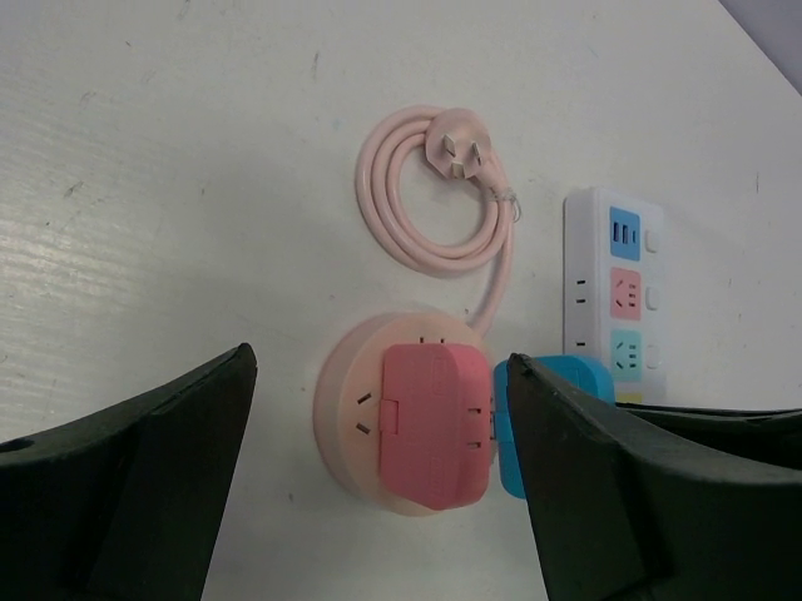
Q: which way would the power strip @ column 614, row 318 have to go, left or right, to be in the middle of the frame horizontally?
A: Left.
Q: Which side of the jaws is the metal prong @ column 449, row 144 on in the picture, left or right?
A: Right.
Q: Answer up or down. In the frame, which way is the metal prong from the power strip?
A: Up.
